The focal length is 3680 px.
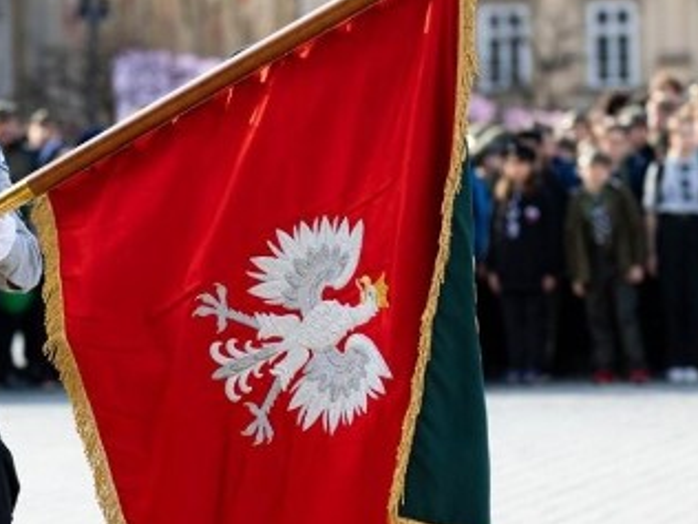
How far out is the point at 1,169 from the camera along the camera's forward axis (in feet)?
28.4

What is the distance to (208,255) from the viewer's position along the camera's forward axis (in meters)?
8.50

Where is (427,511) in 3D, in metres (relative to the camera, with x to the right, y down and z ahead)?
(0.18, 0.58, 8.55)

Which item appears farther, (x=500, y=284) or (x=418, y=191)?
(x=500, y=284)

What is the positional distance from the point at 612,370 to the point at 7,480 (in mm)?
18204

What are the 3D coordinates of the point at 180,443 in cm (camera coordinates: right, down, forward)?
(-39, 42, 850)

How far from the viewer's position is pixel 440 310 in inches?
339

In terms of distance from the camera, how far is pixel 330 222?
855 cm

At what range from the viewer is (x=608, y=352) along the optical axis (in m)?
26.1

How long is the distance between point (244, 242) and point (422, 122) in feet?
1.65

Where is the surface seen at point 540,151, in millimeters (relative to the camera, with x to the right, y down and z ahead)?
(1368, -792, 26560)

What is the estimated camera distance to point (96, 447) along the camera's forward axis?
28.0ft

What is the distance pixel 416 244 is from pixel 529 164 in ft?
57.8

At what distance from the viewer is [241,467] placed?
851cm

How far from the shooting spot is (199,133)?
8532 mm

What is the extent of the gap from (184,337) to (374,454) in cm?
52

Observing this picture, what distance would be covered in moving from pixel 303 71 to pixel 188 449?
3.00ft

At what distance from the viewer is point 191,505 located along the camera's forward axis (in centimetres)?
851

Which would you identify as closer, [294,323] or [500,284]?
[294,323]

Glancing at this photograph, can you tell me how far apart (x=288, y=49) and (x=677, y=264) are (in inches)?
682

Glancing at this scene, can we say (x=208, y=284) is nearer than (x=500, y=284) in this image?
Yes
